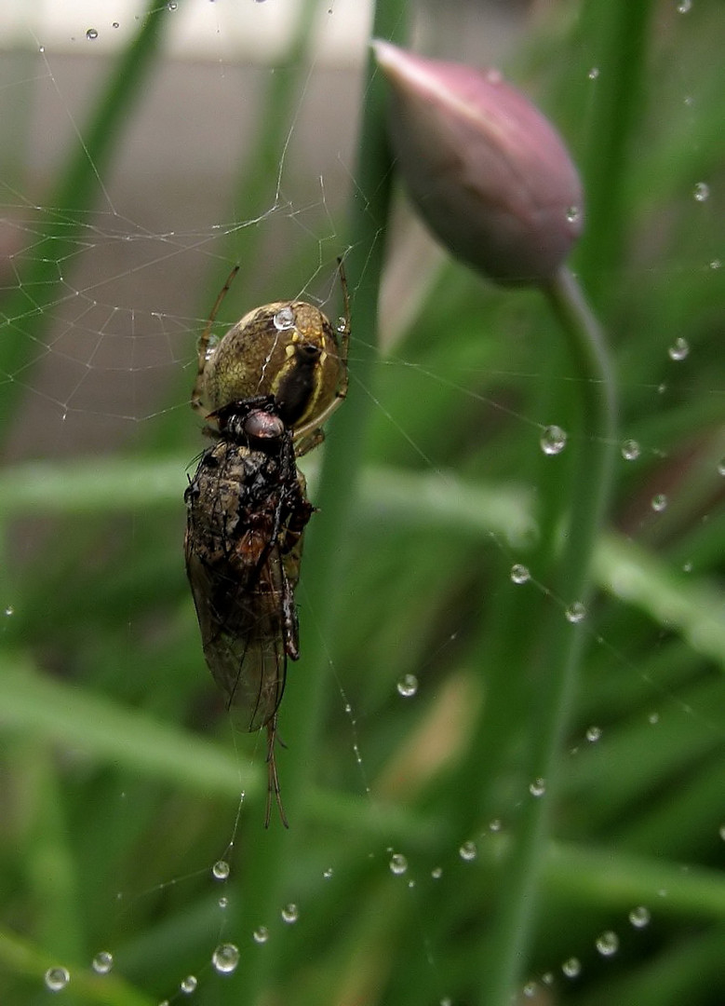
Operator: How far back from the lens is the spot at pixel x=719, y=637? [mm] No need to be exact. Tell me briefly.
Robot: Close to 77 mm.
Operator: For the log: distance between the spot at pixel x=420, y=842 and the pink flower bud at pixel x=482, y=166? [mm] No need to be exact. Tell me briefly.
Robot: Somewhere around 40 mm.
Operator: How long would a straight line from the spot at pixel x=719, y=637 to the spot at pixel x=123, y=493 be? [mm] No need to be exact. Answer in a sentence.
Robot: My estimate is 30 mm.
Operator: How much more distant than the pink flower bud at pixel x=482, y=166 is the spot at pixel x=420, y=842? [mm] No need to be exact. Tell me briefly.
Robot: Close to 27 mm.
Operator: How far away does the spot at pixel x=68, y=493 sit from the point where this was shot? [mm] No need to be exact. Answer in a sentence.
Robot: The depth is 79 mm.
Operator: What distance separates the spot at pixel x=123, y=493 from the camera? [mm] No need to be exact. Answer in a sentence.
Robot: I'd say 80 mm.
